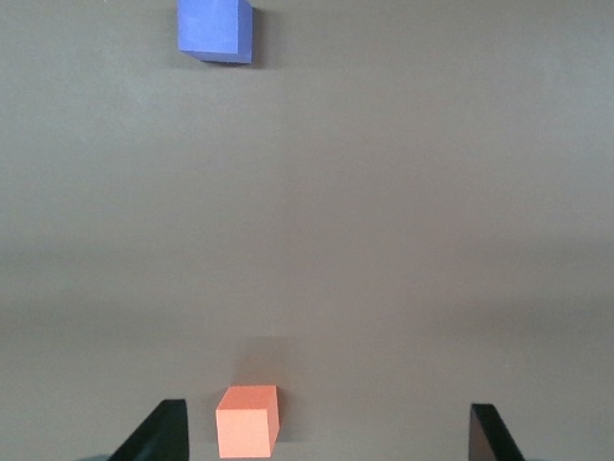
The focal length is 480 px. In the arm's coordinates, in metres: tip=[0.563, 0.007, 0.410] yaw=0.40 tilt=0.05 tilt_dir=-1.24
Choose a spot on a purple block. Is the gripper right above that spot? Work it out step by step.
Purple block: at (214, 24)
Going straight down, the gripper lands at: (353, 229)
Gap right in the image ≈ -0.130 m
Gap up in the image ≈ 0.216 m
Image right, in the arm's axes = (cos(yaw), sin(yaw)) = (cos(0.40), sin(0.40)) = (0.921, 0.389)
Image up, in the arm's axes = (-sin(yaw), cos(yaw)) = (-0.389, 0.921)
Move = gap right × image right + gap up × image up = -0.130 × (0.921, 0.389) + 0.216 × (-0.389, 0.921) = (-0.204, 0.148) m
New position = tip + move = (0.563, 0.007) + (-0.204, 0.148) = (0.359, 0.155) m
Length of the move = √((-0.204)² + 0.148²) = 0.252 m
Lined up (within 0.02 m)? 0.252 ≥ 0.02, so no
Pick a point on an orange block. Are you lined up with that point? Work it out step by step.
Orange block: at (246, 421)
Going straight down, the gripper lands at: (353, 229)
Gap right in the image ≈ -0.126 m
Gap up in the image ≈ -0.216 m
Image right, in the arm's axes = (cos(yaw), sin(yaw)) = (cos(0.40), sin(0.40)) = (0.921, 0.389)
Image up, in the arm's axes = (-sin(yaw), cos(yaw)) = (-0.389, 0.921)
Move = gap right × image right + gap up × image up = -0.126 × (0.921, 0.389) + (-0.216) × (-0.389, 0.921) = (-0.032, -0.248) m
New position = tip + move = (0.563, 0.007) + (-0.032, -0.248) = (0.531, -0.241) m
Length of the move = √((-0.032)² + (-0.248)²) = 0.250 m
Lined up (within 0.02 m)? 0.250 ≥ 0.02, so no
